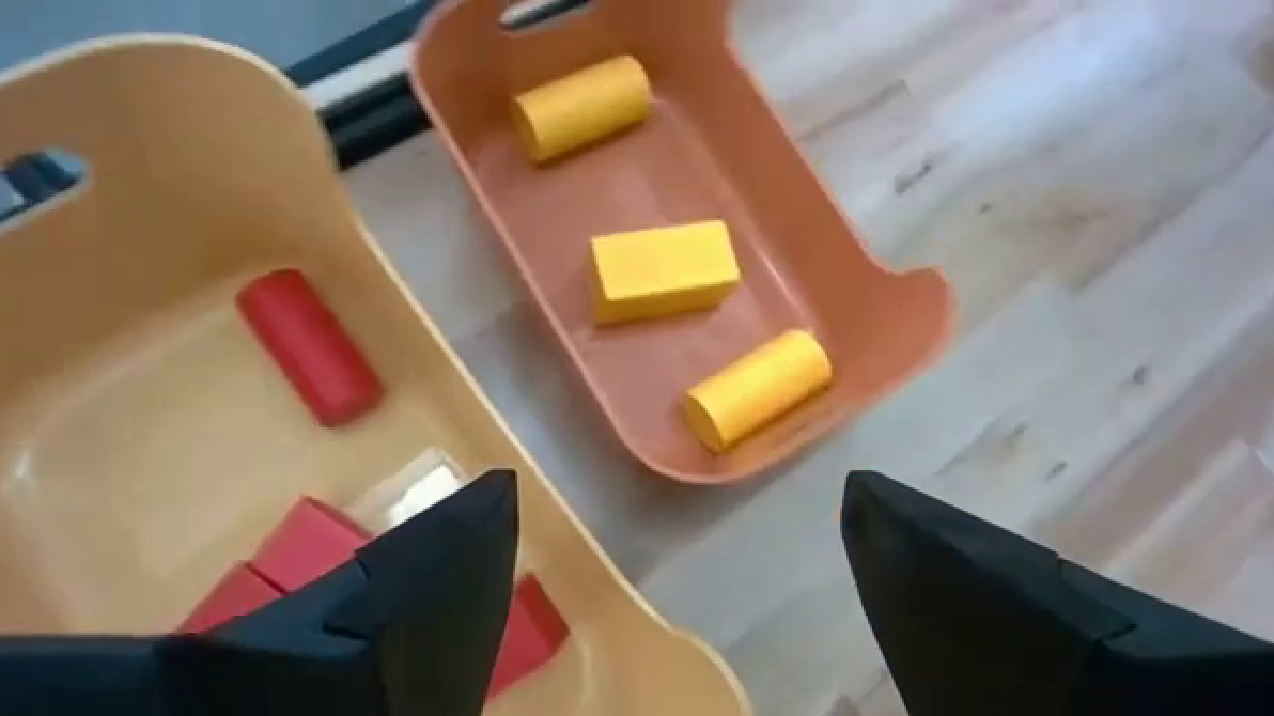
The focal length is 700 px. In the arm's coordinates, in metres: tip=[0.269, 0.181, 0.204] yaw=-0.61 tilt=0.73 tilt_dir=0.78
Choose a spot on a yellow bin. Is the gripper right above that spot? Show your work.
Yellow bin: at (56, 430)
Spot straight below the gripper: (575, 598)
Gap right in the image ≈ -0.202 m
Gap up in the image ≈ 0.060 m
Image right, in the arm's axes = (cos(yaw), sin(yaw)) = (cos(-0.61), sin(-0.61)) = (0.820, -0.573)
Image up, in the arm's axes = (-sin(yaw), cos(yaw)) = (0.573, 0.820)
Move = gap right × image right + gap up × image up = -0.202 × (0.820, -0.573) + 0.060 × (0.573, 0.820) = (-0.131, 0.165) m
Goal = tip + move = (0.269, 0.181) + (-0.131, 0.165) = (0.138, 0.346) m
Length of the move = √((-0.131)² + 0.165²) = 0.211 m
Lined up (within 0.02 m)? 0.211 ≥ 0.02, so no
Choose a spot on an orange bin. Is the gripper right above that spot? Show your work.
Orange bin: at (868, 302)
Spot straight below the gripper: (575, 598)
Gap right in the image ≈ 0.120 m
Gap up in the image ≈ 0.120 m
Image right, in the arm's axes = (cos(yaw), sin(yaw)) = (cos(-0.61), sin(-0.61)) = (0.820, -0.573)
Image up, in the arm's axes = (-sin(yaw), cos(yaw)) = (0.573, 0.820)
Move = gap right × image right + gap up × image up = 0.120 × (0.820, -0.573) + 0.120 × (0.573, 0.820) = (0.167, 0.030) m
Goal = tip + move = (0.269, 0.181) + (0.167, 0.030) = (0.436, 0.211) m
Length of the move = √(0.167² + 0.030²) = 0.170 m
Lined up (within 0.02 m)? 0.170 ≥ 0.02, so no
